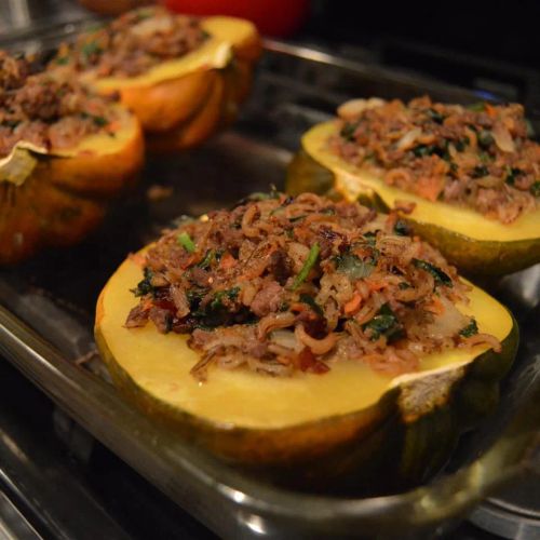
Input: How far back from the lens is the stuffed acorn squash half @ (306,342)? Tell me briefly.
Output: Roughly 12.3 in from the viewpoint.
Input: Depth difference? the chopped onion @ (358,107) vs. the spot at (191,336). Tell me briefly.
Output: The chopped onion @ (358,107) is 5.4 in farther back.
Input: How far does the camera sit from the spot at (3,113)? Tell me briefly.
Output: Close to 17.1 in.
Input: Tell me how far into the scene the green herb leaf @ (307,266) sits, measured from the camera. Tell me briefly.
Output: 12.9 in, roughly.
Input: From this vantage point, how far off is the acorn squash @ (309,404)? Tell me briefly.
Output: Roughly 11.9 in.
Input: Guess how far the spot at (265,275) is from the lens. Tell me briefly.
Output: I'd say 13.1 in.
